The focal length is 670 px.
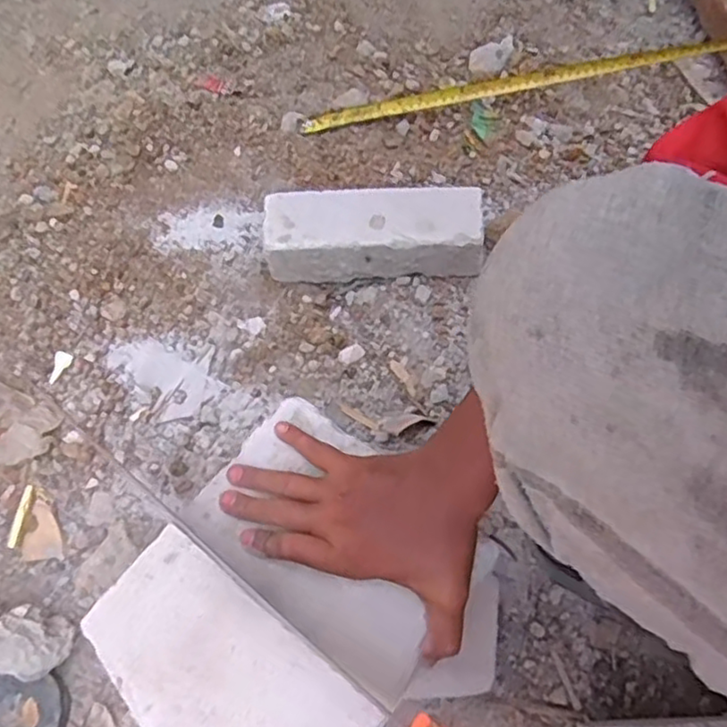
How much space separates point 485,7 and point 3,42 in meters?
0.682

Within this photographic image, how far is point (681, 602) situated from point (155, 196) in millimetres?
739

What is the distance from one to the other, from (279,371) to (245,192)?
249mm

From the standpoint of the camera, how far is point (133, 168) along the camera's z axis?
2.667ft

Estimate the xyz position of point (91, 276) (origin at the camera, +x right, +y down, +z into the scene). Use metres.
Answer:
(-0.301, -0.096, 0.747)

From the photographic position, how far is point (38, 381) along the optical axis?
2.269 feet

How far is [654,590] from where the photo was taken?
0.746 feet

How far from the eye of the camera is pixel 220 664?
1.462 ft

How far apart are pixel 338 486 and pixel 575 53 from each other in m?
0.731

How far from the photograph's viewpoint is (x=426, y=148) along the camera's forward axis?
32.47 inches

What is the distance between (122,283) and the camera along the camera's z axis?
74.8cm

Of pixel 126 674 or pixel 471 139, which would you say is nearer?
pixel 126 674

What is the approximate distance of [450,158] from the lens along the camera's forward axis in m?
0.818

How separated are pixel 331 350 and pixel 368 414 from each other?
0.084m

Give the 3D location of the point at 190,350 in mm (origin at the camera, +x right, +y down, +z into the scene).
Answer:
(-181, -14, 705)

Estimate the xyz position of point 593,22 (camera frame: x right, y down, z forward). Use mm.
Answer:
(321, -475, 917)

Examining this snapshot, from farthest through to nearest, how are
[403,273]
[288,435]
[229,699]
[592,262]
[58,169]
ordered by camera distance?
[58,169], [403,273], [288,435], [229,699], [592,262]

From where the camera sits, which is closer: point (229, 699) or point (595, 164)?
point (229, 699)

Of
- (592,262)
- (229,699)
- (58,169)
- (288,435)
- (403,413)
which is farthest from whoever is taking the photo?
(58,169)

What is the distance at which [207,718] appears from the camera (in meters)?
0.433

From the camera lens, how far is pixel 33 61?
0.915m

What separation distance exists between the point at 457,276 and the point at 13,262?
496 mm

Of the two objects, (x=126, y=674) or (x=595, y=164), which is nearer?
(x=126, y=674)
